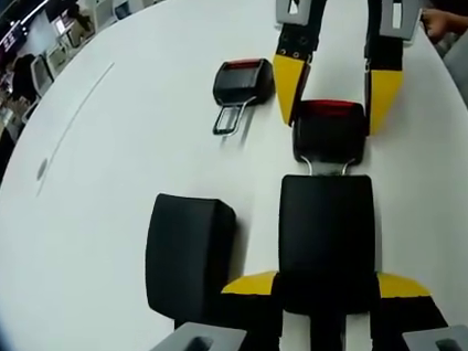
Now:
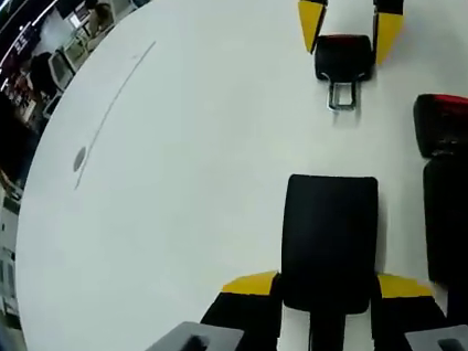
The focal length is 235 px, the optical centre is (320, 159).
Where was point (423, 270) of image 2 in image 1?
hidden
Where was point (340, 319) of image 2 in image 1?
on the gripper
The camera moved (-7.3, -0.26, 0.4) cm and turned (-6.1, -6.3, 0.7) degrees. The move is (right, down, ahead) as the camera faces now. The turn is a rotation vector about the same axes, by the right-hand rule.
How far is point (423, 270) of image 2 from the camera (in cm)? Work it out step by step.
In image 1: hidden, so can't triangulate
Depth by eye ≈ 13.0 cm
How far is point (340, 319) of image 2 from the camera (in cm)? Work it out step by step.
In image 1: it moves with the camera, so can't triangulate
Depth by eye ≈ 10.3 cm
